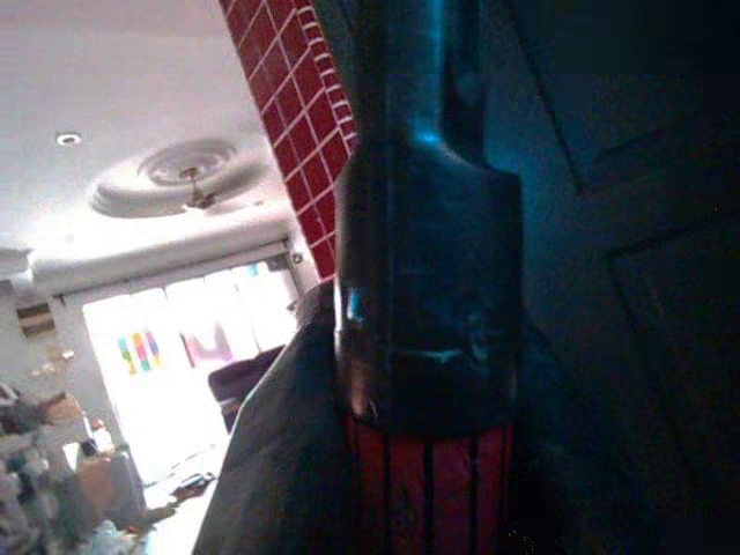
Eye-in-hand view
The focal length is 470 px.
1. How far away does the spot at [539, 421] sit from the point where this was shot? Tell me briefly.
Looks like 5.8 cm.
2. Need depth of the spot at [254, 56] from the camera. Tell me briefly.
Depth: 60.2 cm.
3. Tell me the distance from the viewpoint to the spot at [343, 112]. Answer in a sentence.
It's about 51.6 cm away.
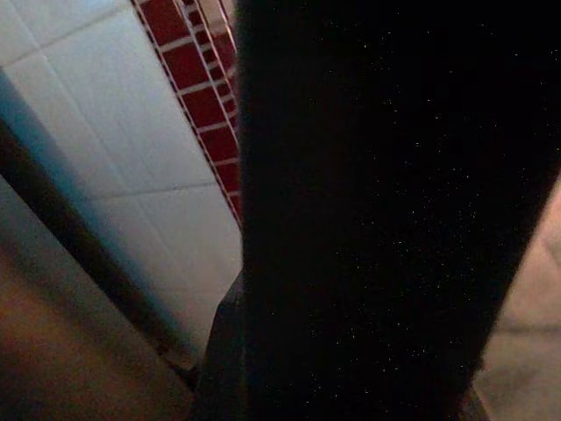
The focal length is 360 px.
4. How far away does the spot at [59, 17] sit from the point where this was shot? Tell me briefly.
Looks like 42.2 cm.
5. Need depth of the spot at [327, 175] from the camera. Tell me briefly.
Depth: 6.3 cm.
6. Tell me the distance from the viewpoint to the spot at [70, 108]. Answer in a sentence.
It's about 50.7 cm away.
